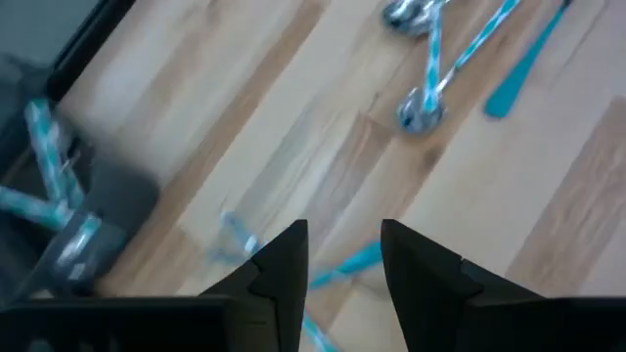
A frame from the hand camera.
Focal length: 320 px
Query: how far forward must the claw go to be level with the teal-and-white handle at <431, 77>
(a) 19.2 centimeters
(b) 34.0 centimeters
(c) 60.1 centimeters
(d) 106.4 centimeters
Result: (a) 19.2 centimeters
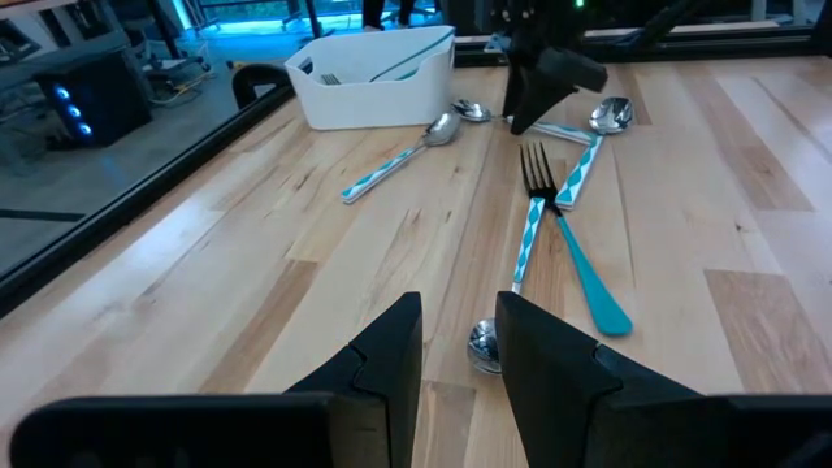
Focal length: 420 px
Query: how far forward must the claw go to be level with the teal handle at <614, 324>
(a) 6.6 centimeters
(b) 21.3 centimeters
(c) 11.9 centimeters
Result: (c) 11.9 centimeters
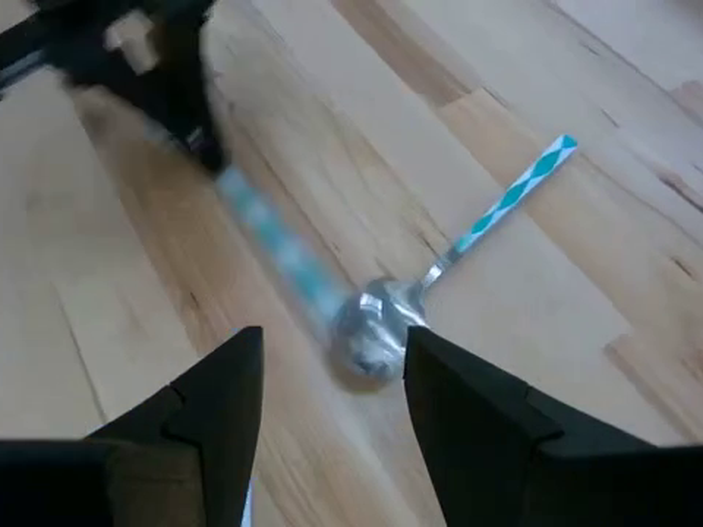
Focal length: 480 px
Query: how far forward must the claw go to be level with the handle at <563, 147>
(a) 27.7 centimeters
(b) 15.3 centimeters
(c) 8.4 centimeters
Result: (b) 15.3 centimeters
